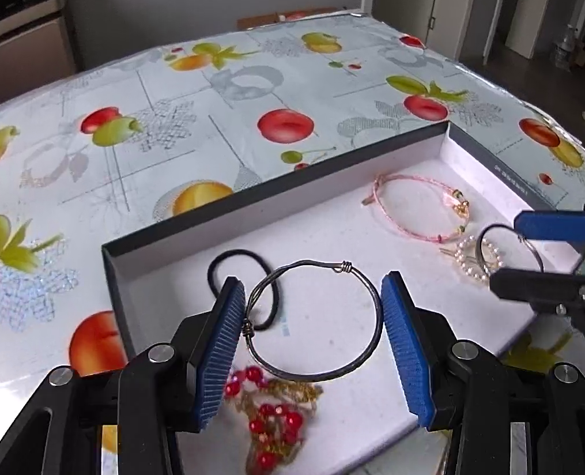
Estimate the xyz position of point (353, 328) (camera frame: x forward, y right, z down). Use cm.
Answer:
(20.9, 3.6, 5.6)

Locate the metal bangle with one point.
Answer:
(315,324)

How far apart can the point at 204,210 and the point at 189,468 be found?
0.509 feet

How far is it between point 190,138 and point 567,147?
444 millimetres

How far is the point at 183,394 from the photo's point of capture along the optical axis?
0.073 meters

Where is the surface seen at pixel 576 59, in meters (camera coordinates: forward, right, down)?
(2.412, 2.901, -1.743)

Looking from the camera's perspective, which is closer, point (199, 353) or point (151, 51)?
point (199, 353)

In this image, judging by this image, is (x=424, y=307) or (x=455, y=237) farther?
(x=455, y=237)

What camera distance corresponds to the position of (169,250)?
22.6 centimetres

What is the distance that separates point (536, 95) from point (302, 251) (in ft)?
8.513

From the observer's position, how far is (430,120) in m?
0.352

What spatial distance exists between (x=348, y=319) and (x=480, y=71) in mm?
2550

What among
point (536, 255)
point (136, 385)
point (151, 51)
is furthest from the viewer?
point (151, 51)

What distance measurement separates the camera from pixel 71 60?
0.761 m

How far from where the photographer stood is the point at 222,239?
244 mm

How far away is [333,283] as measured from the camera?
0.229 metres

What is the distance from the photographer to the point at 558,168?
30.9 centimetres

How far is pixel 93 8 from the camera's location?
3.002 feet
